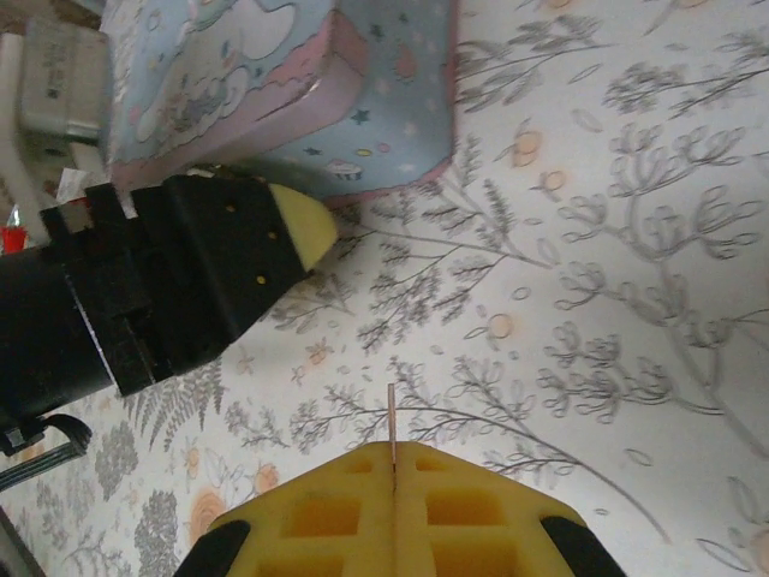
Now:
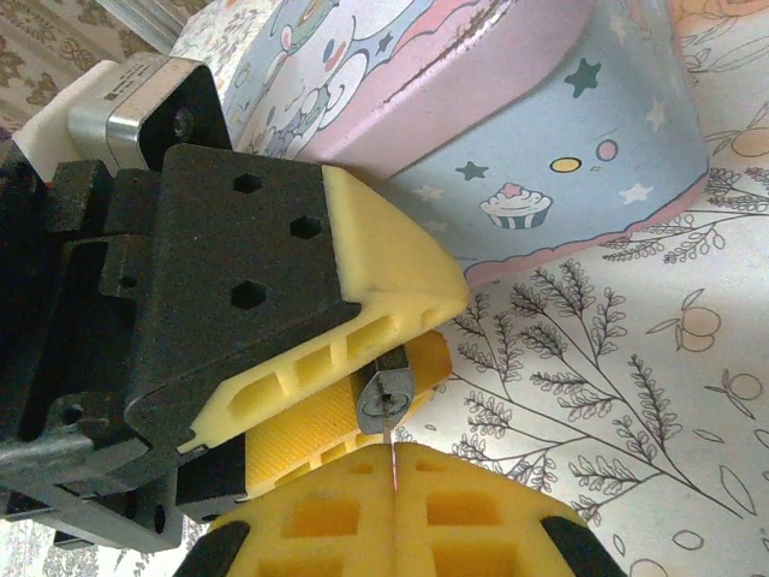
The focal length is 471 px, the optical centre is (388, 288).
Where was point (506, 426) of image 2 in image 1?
[407, 255]
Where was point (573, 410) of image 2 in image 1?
[450, 230]
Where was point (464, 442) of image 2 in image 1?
[381, 276]
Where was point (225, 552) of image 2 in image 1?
on the gripper
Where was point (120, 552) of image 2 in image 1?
[151, 437]
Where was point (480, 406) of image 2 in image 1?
[389, 247]
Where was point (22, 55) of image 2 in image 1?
out of view
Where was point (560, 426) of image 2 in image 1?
[442, 244]
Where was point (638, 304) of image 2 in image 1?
[488, 141]
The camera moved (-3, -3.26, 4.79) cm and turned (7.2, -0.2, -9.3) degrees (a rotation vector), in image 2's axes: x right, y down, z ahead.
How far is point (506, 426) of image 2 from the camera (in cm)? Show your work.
In image 1: (407, 255)
Lens distortion: small
Without the rotation = (407, 255) rotated by (-7.2, 0.2, 9.3) degrees = (409, 318)
Disparity in y = 318 - 426 = -108 px
Pixels from centre = 318 - 288 = 30 px
Depth = (focal length × move down - pixels from centre × move ahead) / disparity = (471 × (-3.26) - 30 × 4.79) / (-108) = (-1535.46 - 143.7) / (-108) = -1679.16 / (-108) = 15.5 cm
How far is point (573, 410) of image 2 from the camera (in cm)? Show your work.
In image 1: (450, 230)
Lens distortion: small
Without the rotation = (450, 230) rotated by (-7.2, 0.2, 9.3) degrees = (455, 300)
Disparity in x = 455 - 573 = -118 px
Pixels from centre = 455 - 388 = 67 px
Depth = (focal length × move right - pixels from centre × move ahead) / disparity = (471 × (-3) - 67 × 4.79) / (-118) = (-1413 - 320.93) / (-118) = -1733.93 / (-118) = 14.7 cm
